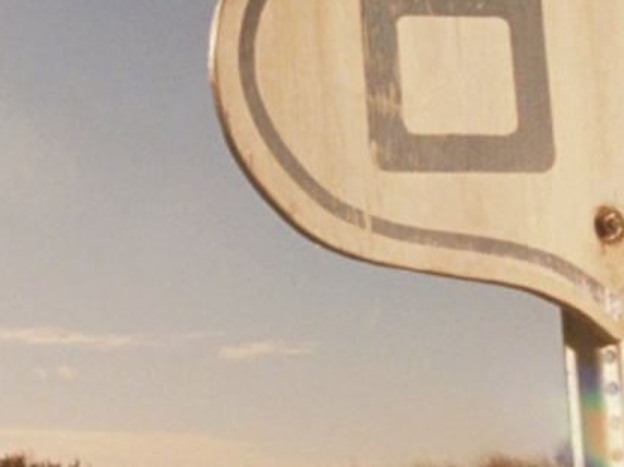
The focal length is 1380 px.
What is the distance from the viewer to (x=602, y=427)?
172cm

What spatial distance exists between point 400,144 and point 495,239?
0.57 ft

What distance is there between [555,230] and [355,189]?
0.27m

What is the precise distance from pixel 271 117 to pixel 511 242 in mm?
342

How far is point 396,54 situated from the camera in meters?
1.72

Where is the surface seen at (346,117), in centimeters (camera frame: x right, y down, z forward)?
(4, -14, 170)

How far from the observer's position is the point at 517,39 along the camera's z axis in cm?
176

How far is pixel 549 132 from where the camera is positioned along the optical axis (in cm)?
175

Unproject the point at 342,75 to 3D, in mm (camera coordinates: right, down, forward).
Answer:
(37, -196, 1705)

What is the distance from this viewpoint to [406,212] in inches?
67.3

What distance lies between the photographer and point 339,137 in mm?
1695

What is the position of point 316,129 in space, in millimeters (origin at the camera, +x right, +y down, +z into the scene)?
(6, -128, 1692)

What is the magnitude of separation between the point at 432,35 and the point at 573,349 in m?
0.45

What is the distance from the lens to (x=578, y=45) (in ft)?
5.84

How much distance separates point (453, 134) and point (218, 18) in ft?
1.07

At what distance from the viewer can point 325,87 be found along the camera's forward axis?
5.58 ft

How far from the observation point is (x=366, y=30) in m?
1.72

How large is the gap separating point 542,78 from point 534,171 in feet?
0.39
